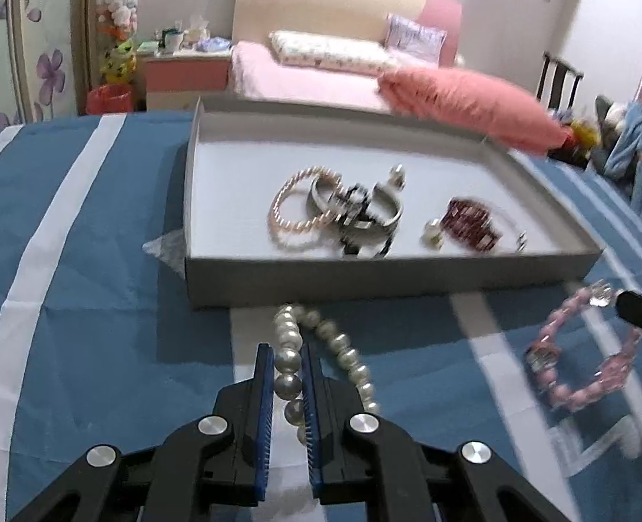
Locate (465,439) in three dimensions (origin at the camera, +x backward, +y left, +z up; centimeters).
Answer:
(-14.9, -7.0, -8.4)

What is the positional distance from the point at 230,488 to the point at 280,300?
0.126m

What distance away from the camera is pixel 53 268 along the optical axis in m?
0.167

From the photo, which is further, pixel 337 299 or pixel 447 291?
pixel 447 291

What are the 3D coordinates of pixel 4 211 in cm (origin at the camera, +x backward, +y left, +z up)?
(-18.8, 22.9, 3.7)

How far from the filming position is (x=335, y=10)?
1796 mm

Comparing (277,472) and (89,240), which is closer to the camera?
(277,472)

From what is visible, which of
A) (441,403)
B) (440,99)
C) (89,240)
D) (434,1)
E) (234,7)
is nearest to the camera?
(441,403)

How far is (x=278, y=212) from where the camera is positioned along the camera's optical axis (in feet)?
0.786

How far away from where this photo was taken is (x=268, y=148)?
0.305 meters

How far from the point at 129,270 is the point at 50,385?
0.259ft

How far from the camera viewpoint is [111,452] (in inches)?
2.24

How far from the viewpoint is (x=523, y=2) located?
1980 millimetres

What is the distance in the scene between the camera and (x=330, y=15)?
1.812 meters

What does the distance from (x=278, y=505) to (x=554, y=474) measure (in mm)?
144

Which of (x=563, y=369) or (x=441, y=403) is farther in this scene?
(x=563, y=369)

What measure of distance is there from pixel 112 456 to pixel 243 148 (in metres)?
0.280

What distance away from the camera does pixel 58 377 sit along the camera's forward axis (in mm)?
126

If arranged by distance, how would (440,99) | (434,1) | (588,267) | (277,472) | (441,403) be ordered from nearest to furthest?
(277,472)
(441,403)
(588,267)
(440,99)
(434,1)

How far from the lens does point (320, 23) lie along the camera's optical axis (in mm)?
1833

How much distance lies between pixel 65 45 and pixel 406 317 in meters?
2.032

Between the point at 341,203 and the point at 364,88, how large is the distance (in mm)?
1531

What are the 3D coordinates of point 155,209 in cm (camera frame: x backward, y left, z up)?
(-22.1, 10.9, 3.5)
